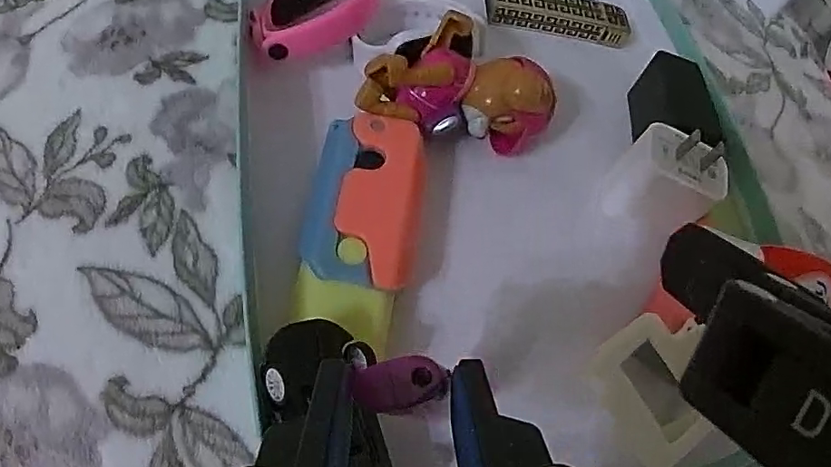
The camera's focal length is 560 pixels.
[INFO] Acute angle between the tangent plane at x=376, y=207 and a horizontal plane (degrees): 2
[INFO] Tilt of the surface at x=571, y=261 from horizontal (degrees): 2
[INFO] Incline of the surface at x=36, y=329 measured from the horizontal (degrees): 0
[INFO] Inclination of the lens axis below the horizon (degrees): 64
